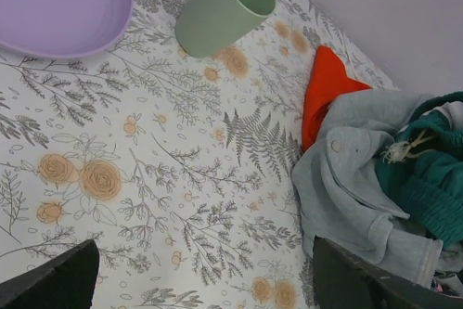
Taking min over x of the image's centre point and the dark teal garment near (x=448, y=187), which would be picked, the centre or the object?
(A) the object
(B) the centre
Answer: (B) the centre
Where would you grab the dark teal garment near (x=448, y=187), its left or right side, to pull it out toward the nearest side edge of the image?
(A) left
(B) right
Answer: (B) right
